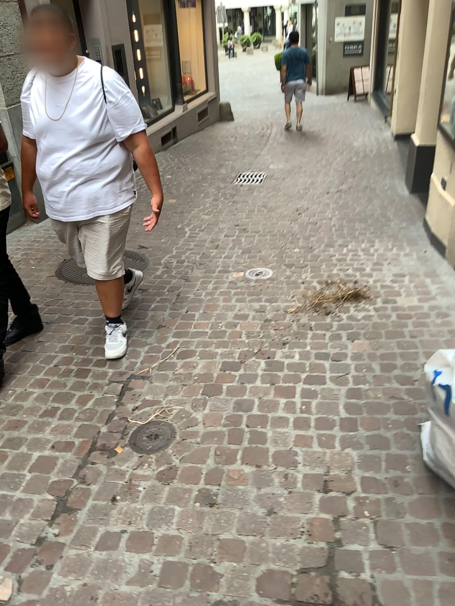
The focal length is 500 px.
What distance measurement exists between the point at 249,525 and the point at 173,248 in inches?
111

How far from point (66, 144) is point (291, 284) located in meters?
1.71

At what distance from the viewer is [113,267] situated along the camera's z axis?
9.27 ft

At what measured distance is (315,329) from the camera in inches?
112

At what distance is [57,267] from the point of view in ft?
13.0

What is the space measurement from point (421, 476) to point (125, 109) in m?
2.00

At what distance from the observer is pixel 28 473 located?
206 cm

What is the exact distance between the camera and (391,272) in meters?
3.41

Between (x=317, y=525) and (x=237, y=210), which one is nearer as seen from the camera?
(x=317, y=525)

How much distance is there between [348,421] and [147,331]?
138 cm

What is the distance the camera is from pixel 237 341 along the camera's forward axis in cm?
282

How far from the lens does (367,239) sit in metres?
4.01

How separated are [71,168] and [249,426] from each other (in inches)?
57.5

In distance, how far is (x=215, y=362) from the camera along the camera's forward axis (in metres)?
2.66

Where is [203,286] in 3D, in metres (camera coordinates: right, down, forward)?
(-0.16, -0.07, 3.52)

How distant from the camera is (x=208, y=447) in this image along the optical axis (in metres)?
2.10

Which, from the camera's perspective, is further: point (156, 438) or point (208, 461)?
point (156, 438)

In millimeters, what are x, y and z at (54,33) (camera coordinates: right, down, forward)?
(-735, -1127, 2146)

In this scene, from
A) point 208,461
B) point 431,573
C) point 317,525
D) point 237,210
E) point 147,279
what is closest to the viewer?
point 431,573

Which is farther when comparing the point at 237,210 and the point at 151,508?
the point at 237,210

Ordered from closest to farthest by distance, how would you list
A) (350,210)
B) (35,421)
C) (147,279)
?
(35,421)
(147,279)
(350,210)

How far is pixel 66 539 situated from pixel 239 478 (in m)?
0.65

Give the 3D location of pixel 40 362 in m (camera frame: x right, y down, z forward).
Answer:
(-1.03, 0.36, 2.78)
